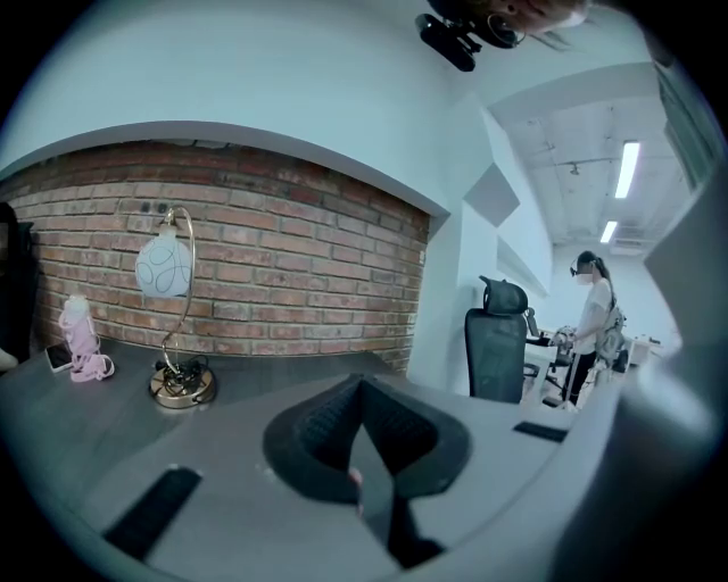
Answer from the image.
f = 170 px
**Who's farther from the camera here, pixel (380, 158) or pixel (215, 373)? Answer in a sentence.**
Of pixel (380, 158) and pixel (215, 373), the one sitting further away is pixel (380, 158).

**Please report the distance between the lens and pixel (487, 389). Answer in a sentence.**
In this image, the depth of pixel (487, 389) is roughly 55.4 cm.

**Estimate the distance that separates pixel (314, 174) and pixel (215, 373). Answer in a sentence.**
The straight-line distance between pixel (314, 174) and pixel (215, 373) is 69.2 cm.

**Between pixel (314, 174) and pixel (452, 308), which is further from where the shot was taken? Answer in a sentence.**
Measured from the camera, the farther of pixel (452, 308) and pixel (314, 174) is pixel (452, 308).

**Camera-to-pixel (494, 157) range? Answer in a sentence.**
Seen from the camera, pixel (494, 157) lies at a depth of 50.0 cm.

**How far off is pixel (487, 389) from pixel (452, 308)? Answer in a sentence.**
The distance from pixel (452, 308) to pixel (487, 389) is 37.3 cm.

**How far away from the viewer does pixel (364, 298) sit? Answer in a sentence.**
Seen from the camera, pixel (364, 298) lies at a depth of 67.6 cm.

